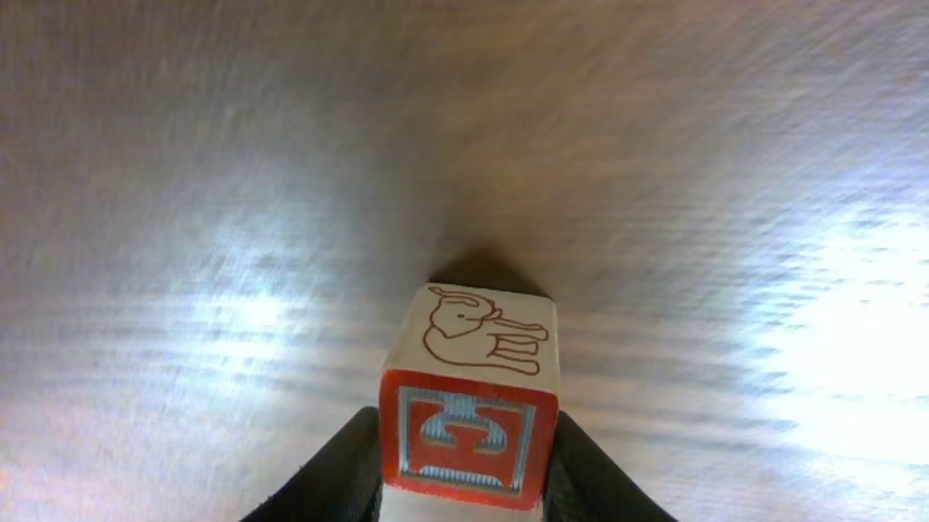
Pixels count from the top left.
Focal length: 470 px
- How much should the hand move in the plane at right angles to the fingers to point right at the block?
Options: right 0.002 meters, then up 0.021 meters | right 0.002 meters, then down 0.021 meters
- right 0.002 meters, then up 0.021 meters
